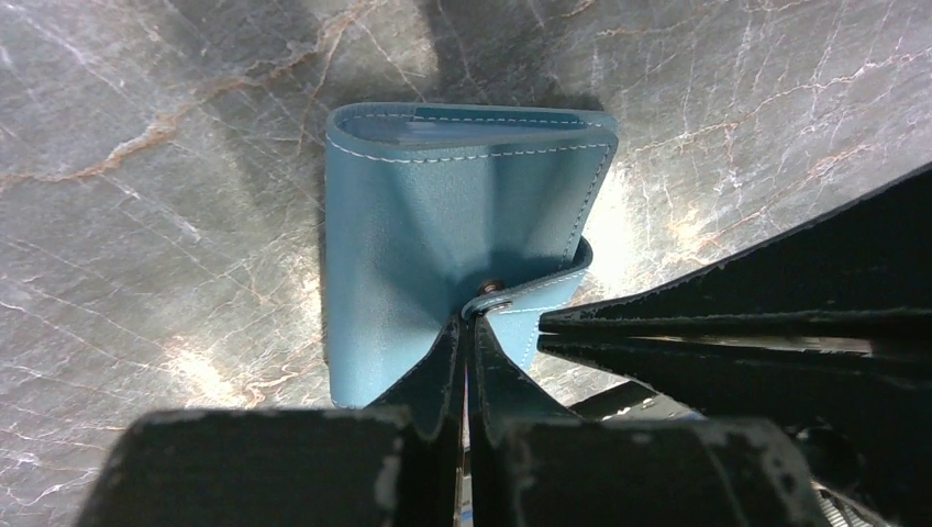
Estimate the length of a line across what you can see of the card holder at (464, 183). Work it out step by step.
Physical span ≈ 8.1 cm
Edge pixels: (325, 254), (590, 259)
Span in the image = √((590 - 325)² + (259 - 254)²) = 265 px
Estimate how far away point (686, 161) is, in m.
0.159
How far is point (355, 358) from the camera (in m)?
0.148
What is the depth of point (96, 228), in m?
0.107
